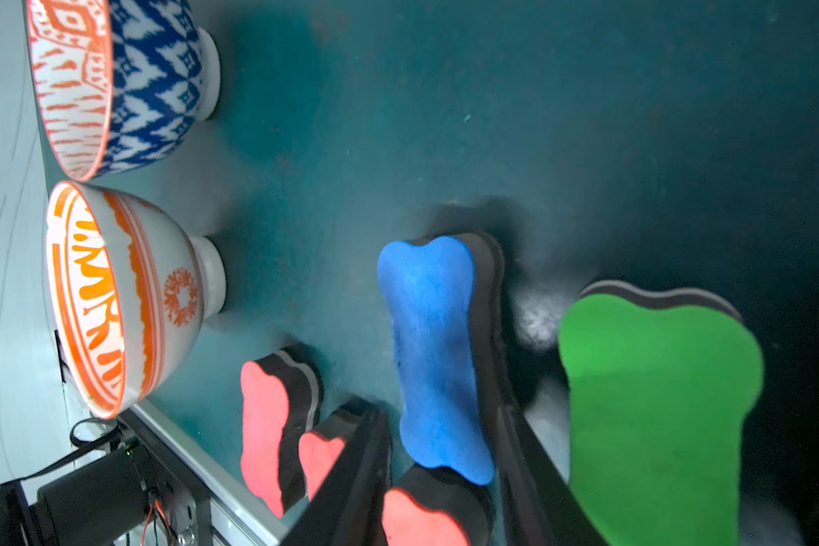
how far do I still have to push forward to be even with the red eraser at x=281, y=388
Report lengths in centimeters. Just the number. 5.2
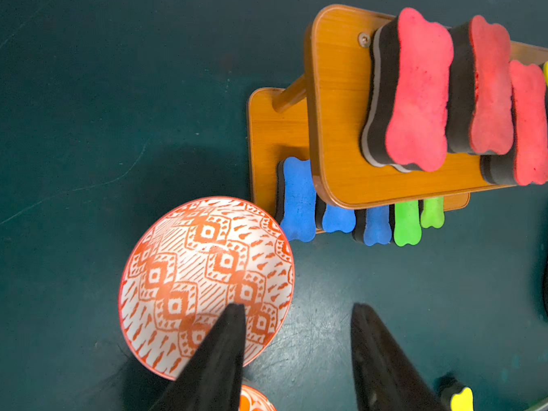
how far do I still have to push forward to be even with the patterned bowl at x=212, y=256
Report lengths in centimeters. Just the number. 11.0
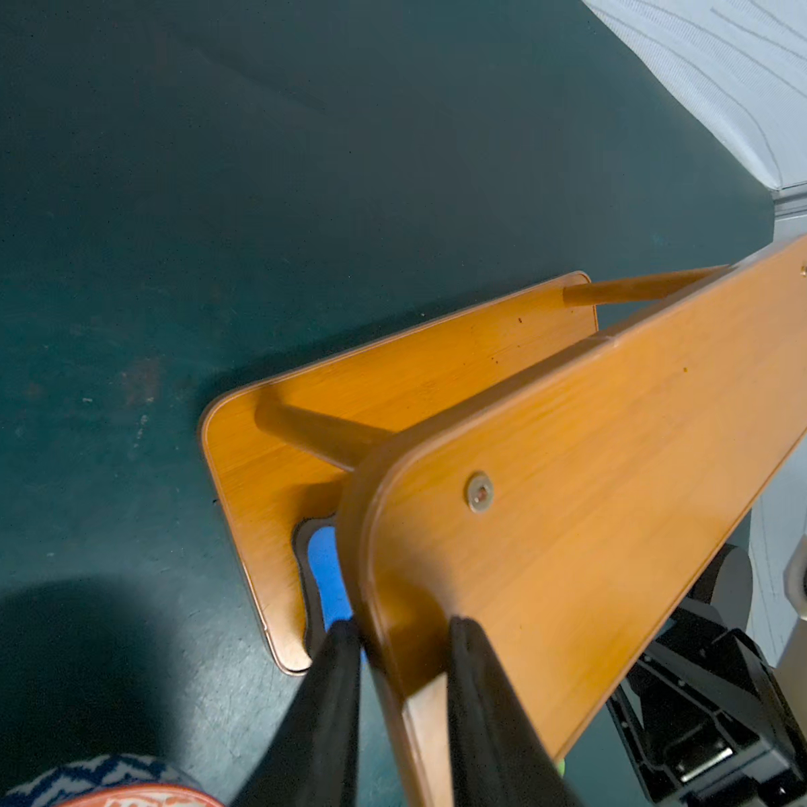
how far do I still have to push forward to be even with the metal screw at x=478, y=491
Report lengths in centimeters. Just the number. 2.0
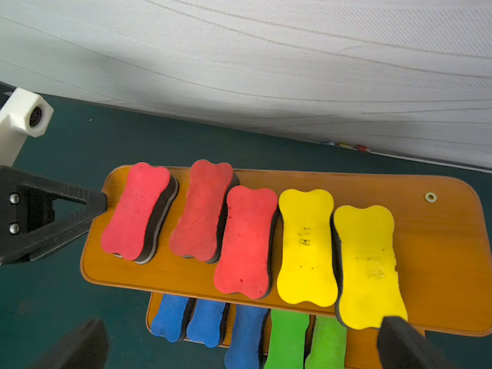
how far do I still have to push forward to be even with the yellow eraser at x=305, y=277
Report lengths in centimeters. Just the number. 7.2
